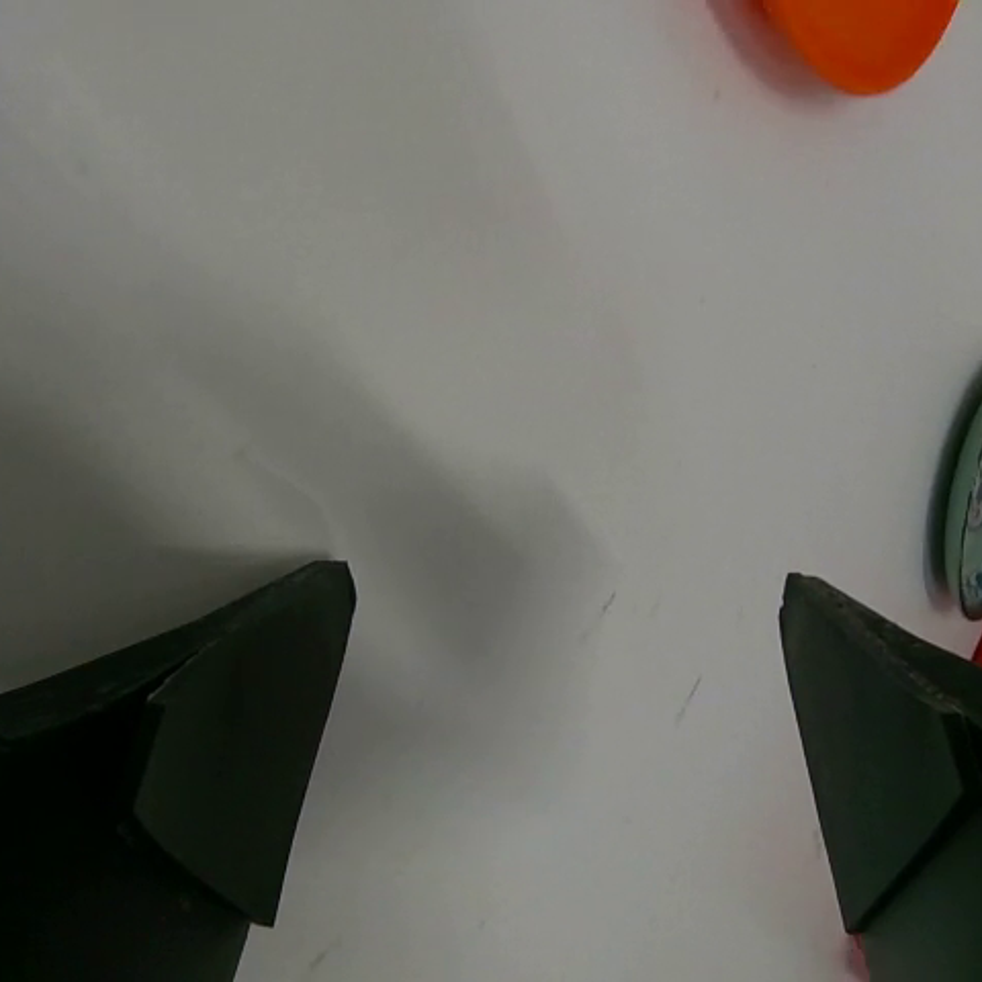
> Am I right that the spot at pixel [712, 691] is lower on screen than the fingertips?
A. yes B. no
A.
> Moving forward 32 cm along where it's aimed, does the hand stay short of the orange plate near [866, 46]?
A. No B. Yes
A.
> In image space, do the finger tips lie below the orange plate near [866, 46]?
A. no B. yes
B.
